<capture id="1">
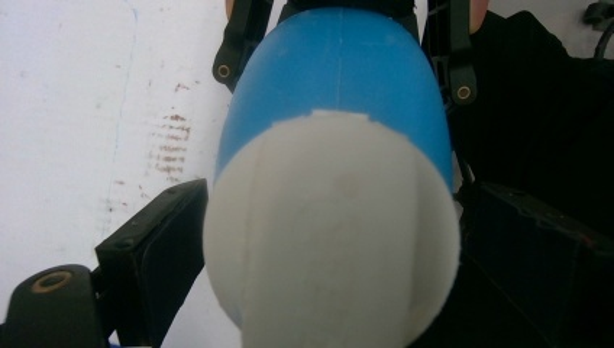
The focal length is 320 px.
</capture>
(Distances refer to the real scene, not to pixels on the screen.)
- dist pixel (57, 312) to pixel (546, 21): 1.247 metres
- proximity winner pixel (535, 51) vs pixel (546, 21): pixel (535, 51)
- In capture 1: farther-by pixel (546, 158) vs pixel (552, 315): 0.305 metres
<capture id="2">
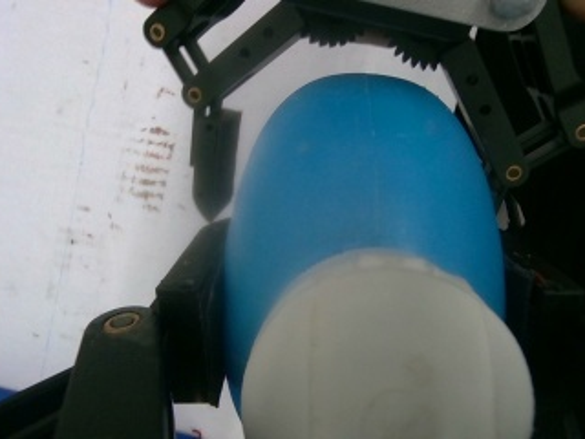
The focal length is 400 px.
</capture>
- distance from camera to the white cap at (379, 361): 0.054 metres
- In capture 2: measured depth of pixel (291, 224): 0.072 metres
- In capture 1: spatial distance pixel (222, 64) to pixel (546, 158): 0.413 metres
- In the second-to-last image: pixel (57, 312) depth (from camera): 0.063 metres
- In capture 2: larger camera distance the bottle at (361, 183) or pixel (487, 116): pixel (487, 116)
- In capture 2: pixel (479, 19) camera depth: 0.107 metres
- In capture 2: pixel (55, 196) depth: 0.355 metres
